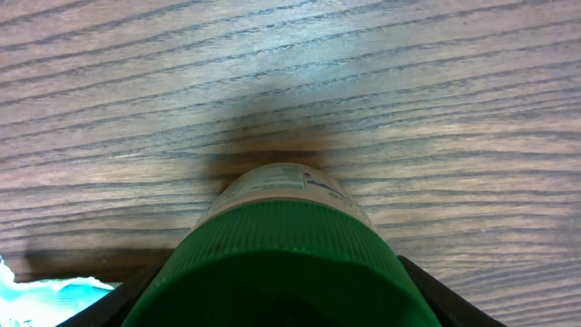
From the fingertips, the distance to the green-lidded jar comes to five centimetres.
